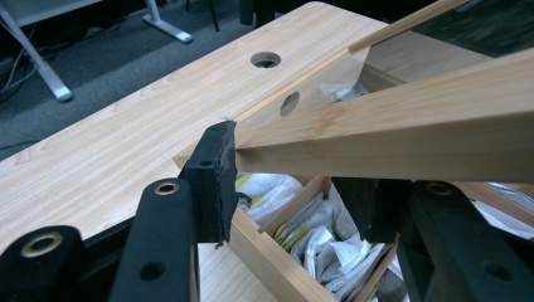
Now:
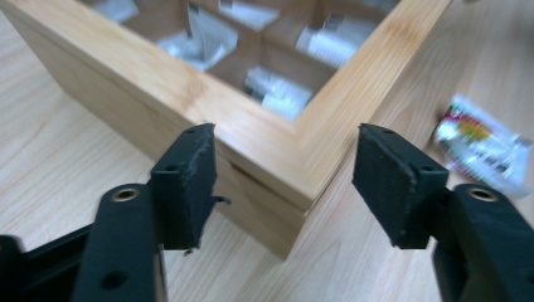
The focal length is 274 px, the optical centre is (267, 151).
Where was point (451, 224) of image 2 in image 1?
on the gripper
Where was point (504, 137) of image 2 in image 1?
out of view
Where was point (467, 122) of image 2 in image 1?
out of view
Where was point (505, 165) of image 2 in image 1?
out of view
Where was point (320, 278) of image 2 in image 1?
out of view
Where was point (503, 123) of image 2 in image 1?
out of view
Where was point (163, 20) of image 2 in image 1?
[310, 191]
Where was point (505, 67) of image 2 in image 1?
out of view
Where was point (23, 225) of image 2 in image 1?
out of view
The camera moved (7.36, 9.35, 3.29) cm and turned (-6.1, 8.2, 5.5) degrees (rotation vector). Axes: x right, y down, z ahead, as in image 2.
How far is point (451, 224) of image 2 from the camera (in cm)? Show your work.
In image 1: it moves with the camera, so can't triangulate
Depth by eye: about 6.3 cm
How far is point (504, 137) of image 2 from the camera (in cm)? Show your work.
In image 1: out of view, so can't triangulate
Depth by eye: about 20.5 cm
